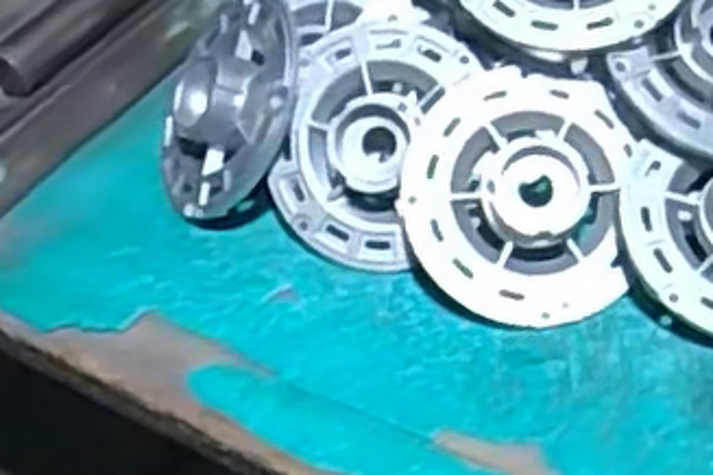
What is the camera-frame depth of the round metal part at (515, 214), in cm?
54.4
